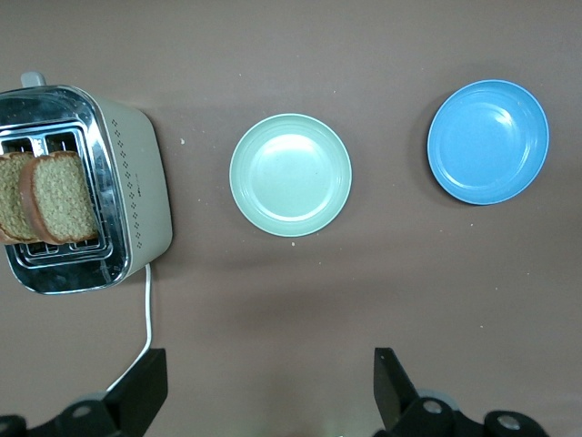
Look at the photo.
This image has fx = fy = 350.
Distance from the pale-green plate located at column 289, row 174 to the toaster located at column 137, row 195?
0.239 m
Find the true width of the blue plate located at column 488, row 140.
0.199 m
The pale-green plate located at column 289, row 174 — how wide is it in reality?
0.199 m
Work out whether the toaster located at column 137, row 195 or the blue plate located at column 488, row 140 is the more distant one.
the blue plate
